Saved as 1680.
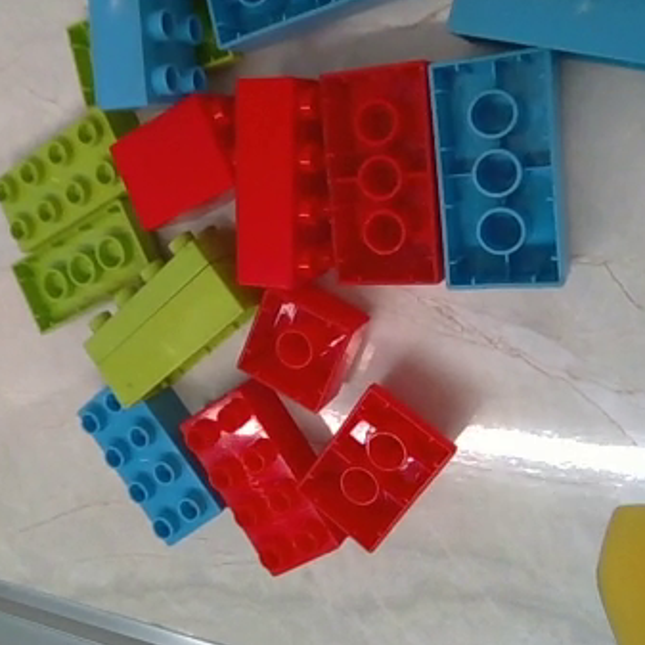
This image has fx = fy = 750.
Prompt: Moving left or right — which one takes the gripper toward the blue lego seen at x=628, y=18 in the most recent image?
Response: right

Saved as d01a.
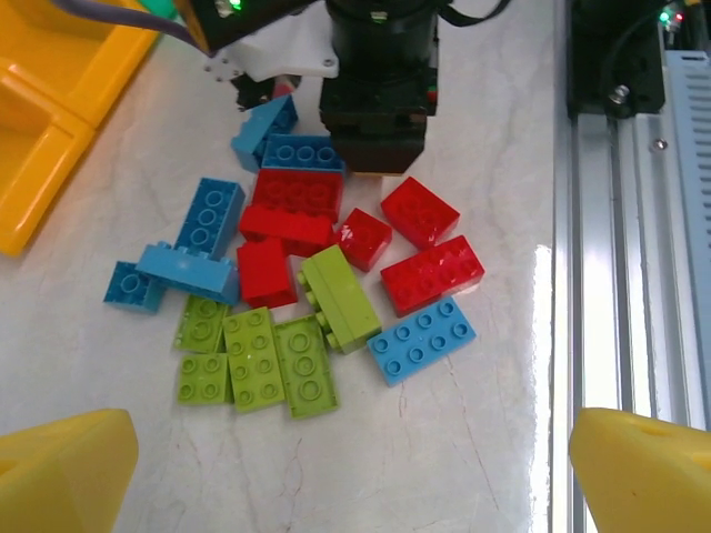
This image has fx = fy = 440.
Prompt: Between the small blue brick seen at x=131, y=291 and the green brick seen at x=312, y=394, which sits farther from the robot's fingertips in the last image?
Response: small blue brick

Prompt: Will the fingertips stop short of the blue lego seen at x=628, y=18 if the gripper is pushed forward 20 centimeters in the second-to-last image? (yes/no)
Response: no

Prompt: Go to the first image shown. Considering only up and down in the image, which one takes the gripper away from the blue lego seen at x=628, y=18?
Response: down

